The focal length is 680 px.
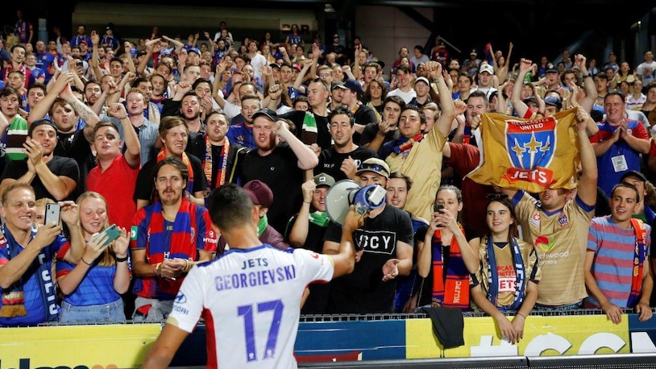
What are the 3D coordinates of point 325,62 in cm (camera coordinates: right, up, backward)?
(-5, 304, -1697)

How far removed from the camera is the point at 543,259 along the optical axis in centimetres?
588

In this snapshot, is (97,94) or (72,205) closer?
(72,205)

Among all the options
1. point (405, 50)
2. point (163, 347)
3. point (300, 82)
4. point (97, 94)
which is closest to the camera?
point (163, 347)

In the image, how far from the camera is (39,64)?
593 inches

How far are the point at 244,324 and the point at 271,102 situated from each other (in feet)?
20.0

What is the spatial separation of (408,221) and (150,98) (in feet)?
15.4

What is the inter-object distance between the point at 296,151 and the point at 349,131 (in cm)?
78

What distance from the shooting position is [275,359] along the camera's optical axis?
11.5 feet

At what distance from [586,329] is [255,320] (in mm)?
2808

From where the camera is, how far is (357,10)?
1041 inches

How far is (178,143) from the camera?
6.17m

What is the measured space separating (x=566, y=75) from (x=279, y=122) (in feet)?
24.2

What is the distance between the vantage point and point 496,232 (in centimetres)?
561

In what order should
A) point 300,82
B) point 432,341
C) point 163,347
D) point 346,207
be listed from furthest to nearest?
point 300,82 → point 432,341 → point 346,207 → point 163,347

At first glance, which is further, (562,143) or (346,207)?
(562,143)

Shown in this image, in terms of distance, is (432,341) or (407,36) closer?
(432,341)

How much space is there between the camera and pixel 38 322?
4.82 m

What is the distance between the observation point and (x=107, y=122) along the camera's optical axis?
21.1ft

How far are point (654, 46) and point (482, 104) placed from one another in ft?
52.1

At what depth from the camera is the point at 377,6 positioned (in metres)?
25.8

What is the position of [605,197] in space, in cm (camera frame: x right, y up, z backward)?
(297, -14, -729)

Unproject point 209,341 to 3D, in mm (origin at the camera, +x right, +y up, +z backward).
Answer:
(-608, -802, -3497)
